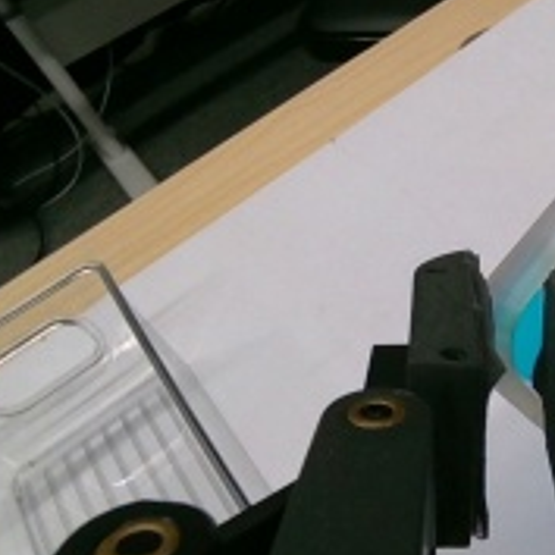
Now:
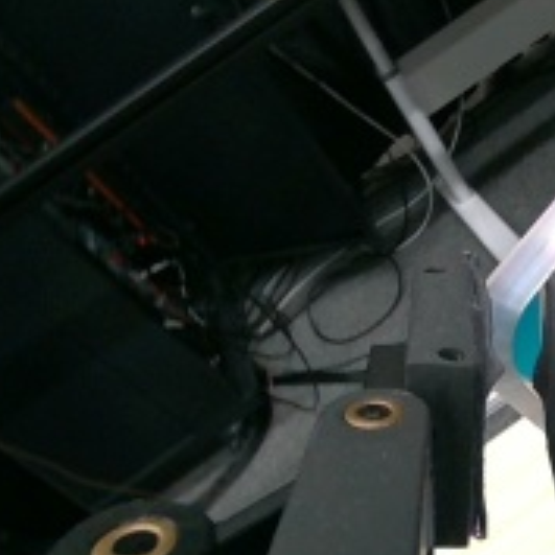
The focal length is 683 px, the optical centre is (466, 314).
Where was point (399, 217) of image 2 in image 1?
[47, 174]
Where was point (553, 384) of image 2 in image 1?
on the gripper
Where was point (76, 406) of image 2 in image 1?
out of view
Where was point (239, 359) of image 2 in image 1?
out of view
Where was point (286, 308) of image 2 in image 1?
out of view
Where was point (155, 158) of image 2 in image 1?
out of view
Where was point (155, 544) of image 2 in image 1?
on the gripper
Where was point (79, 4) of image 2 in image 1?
out of view
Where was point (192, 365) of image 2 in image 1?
out of view
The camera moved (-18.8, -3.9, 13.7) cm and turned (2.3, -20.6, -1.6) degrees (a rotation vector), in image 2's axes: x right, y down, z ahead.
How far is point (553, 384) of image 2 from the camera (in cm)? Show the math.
In image 1: it moves with the camera, so can't triangulate
Depth by eye ≈ 9.8 cm
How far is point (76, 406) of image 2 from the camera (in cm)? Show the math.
In image 1: out of view, so can't triangulate
Depth by eye ≈ 119.7 cm
